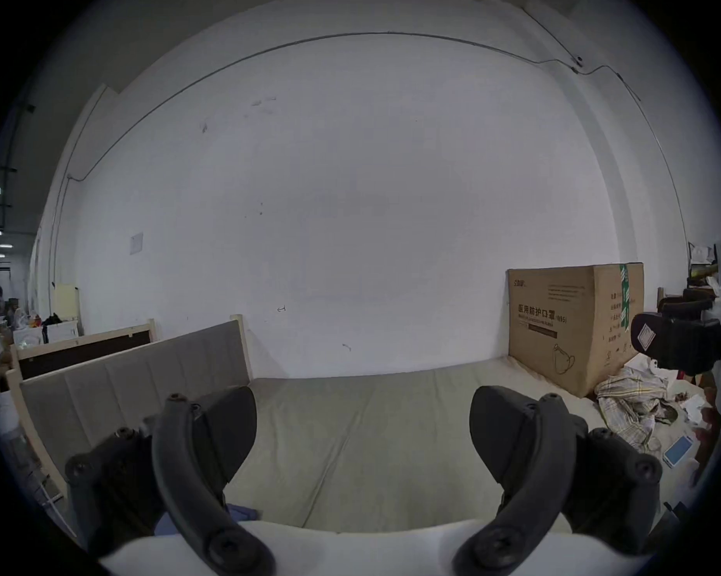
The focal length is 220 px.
Depth to point (176, 233), please. Answer in cm. A rough figure will do.
=> Somewhere near 115 cm.
What's the z-distance of point (346, 293) from the camera? Answer in cm. A rough figure will do.
=> About 111 cm.
I'd like the distance from the camera to point (495, 194). Answer in cm. A rough figure will do.
=> It's 105 cm away.
Camera-to-point (429, 190) range? Answer in cm. A rough figure will do.
=> The depth is 108 cm.
camera to point (239, 118) distance pls
Answer in cm. A rough figure will do.
=> 111 cm or so.
Can you tell how far point (484, 129) is from the camera? Answer in cm. A rough figure will do.
=> About 102 cm from the camera.
Check: point (470, 110) nearer than 50 cm to camera?
=> no
Measure the straight-line distance from point (239, 118) to point (470, 110). Answer in cm. A rough figure will do.
=> It's about 159 cm.
